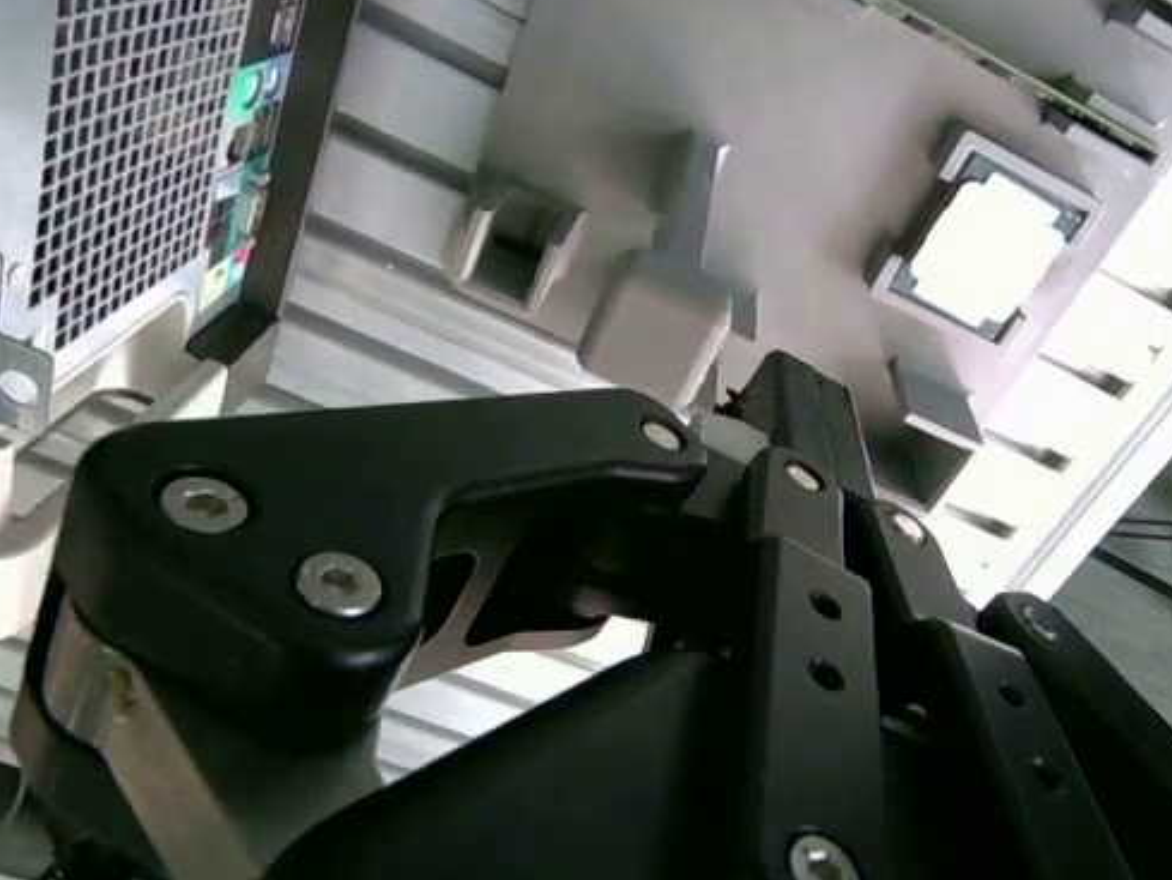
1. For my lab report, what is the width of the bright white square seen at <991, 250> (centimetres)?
4.4
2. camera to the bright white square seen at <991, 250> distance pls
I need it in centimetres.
33.1
